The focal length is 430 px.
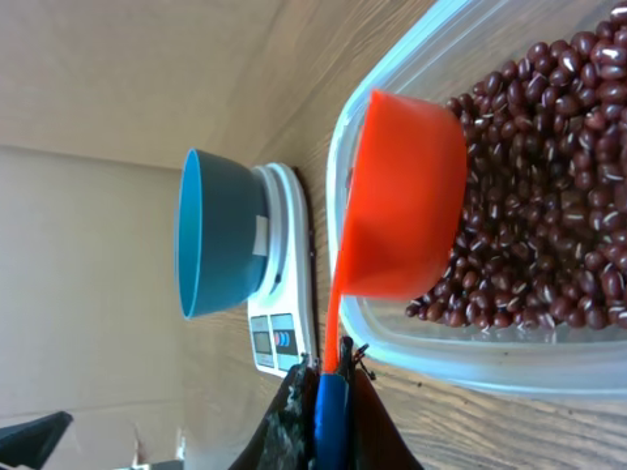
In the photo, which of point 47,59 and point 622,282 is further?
point 47,59

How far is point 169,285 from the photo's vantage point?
1.164 m

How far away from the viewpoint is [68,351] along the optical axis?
1.050m

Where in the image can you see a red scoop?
[402, 196]

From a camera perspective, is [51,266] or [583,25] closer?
[583,25]

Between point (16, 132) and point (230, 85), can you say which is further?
point (16, 132)

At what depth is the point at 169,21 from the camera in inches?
22.02

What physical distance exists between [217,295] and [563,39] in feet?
1.059

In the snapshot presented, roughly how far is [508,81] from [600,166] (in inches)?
1.81

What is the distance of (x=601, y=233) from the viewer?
125 millimetres

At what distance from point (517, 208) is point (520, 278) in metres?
0.025

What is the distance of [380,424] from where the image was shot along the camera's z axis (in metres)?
0.065

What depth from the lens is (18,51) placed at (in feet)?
2.062

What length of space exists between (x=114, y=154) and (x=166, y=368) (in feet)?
1.833

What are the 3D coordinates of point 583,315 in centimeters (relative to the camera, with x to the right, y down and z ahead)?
(8.1, 2.4, 12.2)

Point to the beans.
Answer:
(605, 196)

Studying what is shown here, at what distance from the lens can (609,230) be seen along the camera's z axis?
12.2 centimetres

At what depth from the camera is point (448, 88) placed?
0.162 metres

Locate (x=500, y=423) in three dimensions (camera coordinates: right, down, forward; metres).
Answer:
(0.088, 0.089, 0.193)
